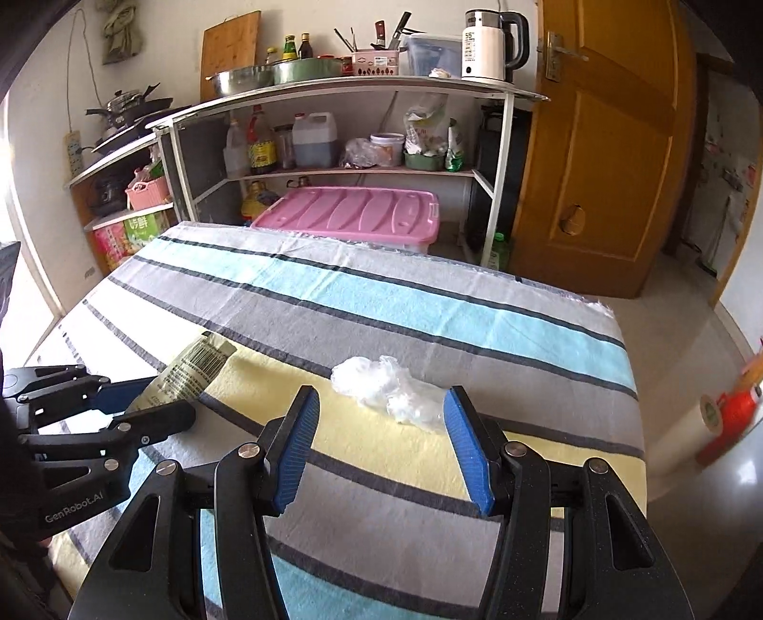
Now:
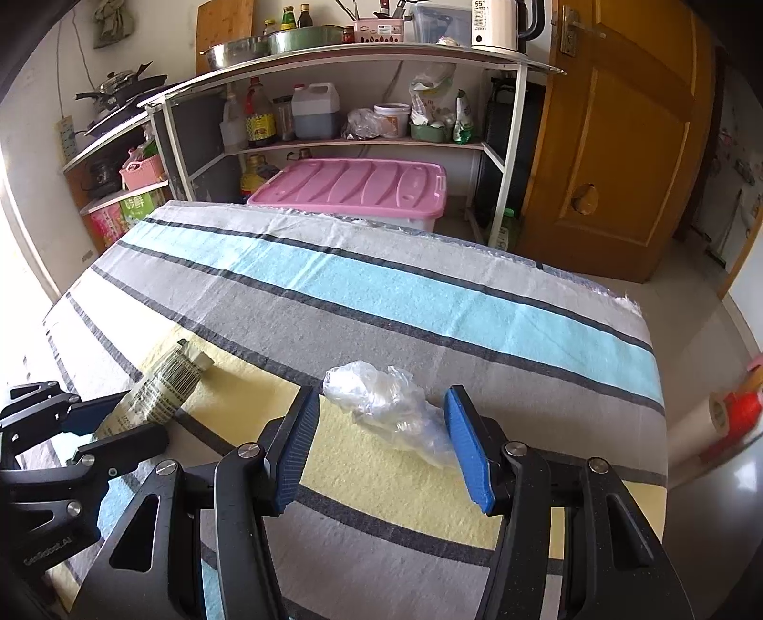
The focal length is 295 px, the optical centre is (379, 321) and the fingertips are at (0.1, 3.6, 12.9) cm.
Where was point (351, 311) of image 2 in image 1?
[357, 317]
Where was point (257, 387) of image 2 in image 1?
[279, 376]
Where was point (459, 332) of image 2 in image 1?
[448, 332]
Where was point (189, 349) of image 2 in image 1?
[214, 339]
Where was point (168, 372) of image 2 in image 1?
[195, 358]
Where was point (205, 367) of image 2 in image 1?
[230, 354]
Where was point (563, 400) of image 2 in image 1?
[537, 384]
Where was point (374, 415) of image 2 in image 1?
[377, 397]
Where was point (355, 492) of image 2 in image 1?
[364, 455]
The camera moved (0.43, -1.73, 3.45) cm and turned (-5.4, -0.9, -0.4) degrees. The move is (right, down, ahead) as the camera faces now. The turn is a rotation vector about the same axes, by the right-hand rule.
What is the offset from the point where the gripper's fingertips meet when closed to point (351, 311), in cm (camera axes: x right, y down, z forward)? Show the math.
Same point in image 1: (357, 317)
Lens distortion: small
Without the rotation = (357, 317) rotated by (5.4, 0.9, 0.4) degrees = (362, 289)
Parallax in y = 289 - 311 = -22 px
Pixels from centre = 289 - 321 = -32 px
Depth = (focal length * move down - pixels from centre * move ahead) / parallax = (295 * (-1.73) - (-32) * 3.45) / (-22) = (-510.35 - (-110.4)) / (-22) = -399.95 / (-22) = 18.2 cm
Right of the camera = (x - centre x) * depth / focal length = (351 - 379) * 18.2 / 295 = -1.7 cm
Down from the camera = (y - centre y) * depth / focal length = (311 - 321) * 18.2 / 295 = -0.6 cm
Offset = (right, down, depth) - fingertips = (-1.7, -0.6, 18.2) - (0.1, 3.6, 12.9) = (-1.8, -4.2, 5.3) cm
Would closing now pinch that exact spot? no
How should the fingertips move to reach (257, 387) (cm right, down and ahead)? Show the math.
Same point in image 1: (279, 376)
Lens distortion: small
Without the rotation = (279, 376) rotated by (5.4, 0.9, 0.4) degrees = (285, 347)
Parallax in y = 347 - 387 = -40 px
Pixels from centre = 347 - 321 = 26 px
Depth = (focal length * move down - pixels from centre * move ahead) / parallax = (295 * (-1.73) - 26 * 3.45) / (-40) = (-510.35 - 89.7) / (-40) = -600.05 / (-40) = 15.0 cm
Right of the camera ≈ -6.7 cm
Down from the camera ≈ 3.6 cm
Offset = (right, down, depth) - fingertips = (-6.7, 3.6, 15.0) - (0.1, 3.6, 12.9) = (-6.8, 0.0, 2.1) cm
Would closing now pinch that exact spot? no
